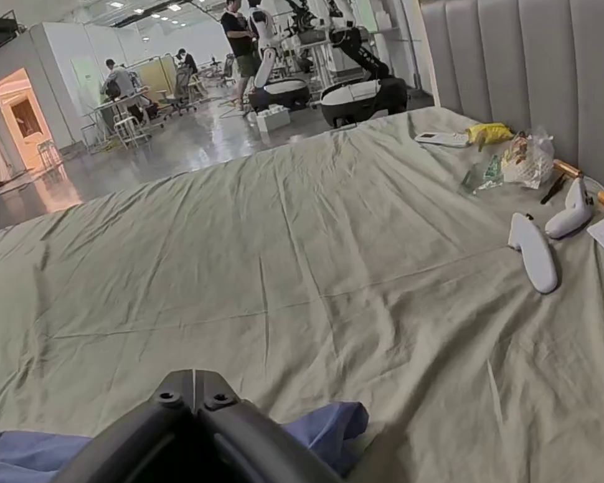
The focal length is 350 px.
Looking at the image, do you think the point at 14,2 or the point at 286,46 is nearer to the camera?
the point at 286,46

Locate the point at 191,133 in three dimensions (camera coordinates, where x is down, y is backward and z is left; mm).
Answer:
(-1483, -4490, 1458)

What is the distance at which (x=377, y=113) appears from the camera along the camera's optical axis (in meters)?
2.65

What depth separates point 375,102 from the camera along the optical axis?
256.6 centimetres

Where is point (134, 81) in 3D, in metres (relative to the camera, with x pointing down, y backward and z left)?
(-2.946, -5.454, 2.895)

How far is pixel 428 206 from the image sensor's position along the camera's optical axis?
2.016 feet

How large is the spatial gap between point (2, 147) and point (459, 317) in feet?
27.64

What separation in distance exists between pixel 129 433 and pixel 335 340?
35.6 centimetres

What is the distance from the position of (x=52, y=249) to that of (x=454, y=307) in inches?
36.61

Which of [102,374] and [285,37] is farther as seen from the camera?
[285,37]

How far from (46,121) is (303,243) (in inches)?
293.71

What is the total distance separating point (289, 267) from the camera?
549mm

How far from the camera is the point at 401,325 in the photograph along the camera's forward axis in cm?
40.9

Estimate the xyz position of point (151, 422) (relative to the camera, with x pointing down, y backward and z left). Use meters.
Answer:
(0.045, -0.074, 0.034)

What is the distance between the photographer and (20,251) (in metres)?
0.83

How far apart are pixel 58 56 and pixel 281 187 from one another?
23.193ft

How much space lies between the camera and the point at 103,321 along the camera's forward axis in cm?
49.1

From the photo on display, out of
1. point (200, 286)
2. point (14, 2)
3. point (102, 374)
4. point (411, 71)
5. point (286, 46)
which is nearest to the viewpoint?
point (102, 374)

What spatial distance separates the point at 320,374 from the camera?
0.37m

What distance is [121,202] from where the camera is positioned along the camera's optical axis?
1005 mm

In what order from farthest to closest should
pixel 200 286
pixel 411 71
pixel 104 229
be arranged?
pixel 411 71 > pixel 104 229 > pixel 200 286

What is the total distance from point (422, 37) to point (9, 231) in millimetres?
1697
